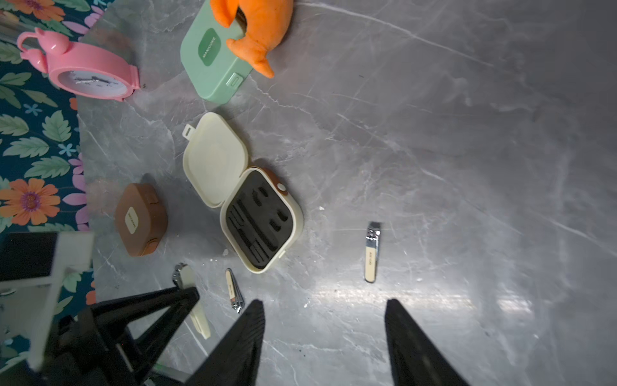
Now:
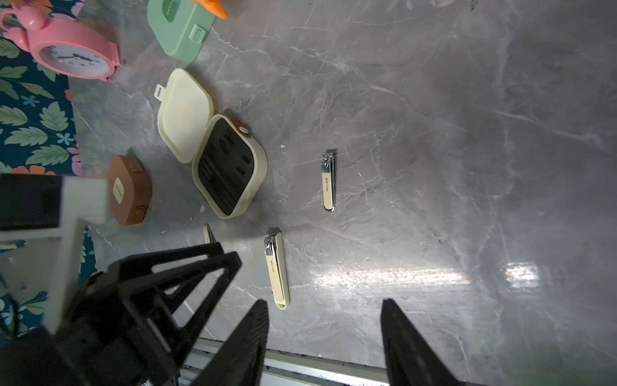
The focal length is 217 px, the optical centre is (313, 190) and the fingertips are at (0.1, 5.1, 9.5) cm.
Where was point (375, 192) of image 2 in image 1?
[420, 273]
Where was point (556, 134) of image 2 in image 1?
[612, 256]
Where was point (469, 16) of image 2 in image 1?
[530, 126]
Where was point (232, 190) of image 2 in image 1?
[263, 243]
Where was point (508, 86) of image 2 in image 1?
[567, 200]
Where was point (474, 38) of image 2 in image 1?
[534, 148]
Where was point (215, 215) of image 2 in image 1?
[242, 265]
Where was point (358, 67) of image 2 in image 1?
[409, 148]
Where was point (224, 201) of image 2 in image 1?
[253, 253]
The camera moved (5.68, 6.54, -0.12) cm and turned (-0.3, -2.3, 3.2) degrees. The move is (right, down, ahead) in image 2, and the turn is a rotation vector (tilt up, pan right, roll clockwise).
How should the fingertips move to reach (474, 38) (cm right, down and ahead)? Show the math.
In image 1: (534, 148)
Lens distortion: small, but non-square pixels can throw off triangulation
Estimated depth: about 16.4 cm
Right of the camera: about 12.2 cm
Down from the camera: about -10.7 cm
From the fingertips = (right, down, depth) - fingertips = (12.2, -10.7, 16.4) - (0.1, 5.1, 9.5) = (12.1, -15.8, 6.9) cm
Between the fingers? no
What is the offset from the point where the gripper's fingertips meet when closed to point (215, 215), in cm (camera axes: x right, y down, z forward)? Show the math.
In image 1: (242, 265)
Lens distortion: small, but non-square pixels can throw off triangulation
Estimated depth: about 31.8 cm
Right of the camera = (x - centre x) * depth / focal length = (215 - 313) * 31.8 / 217 = -14.4 cm
Down from the camera = (y - centre y) * depth / focal length = (215 - 190) * 31.8 / 217 = 3.7 cm
From the fingertips = (right, down, depth) - fingertips = (-14.4, 3.7, 31.8) - (0.1, 5.1, 9.5) = (-14.5, -1.4, 22.3) cm
Between the fingers? no
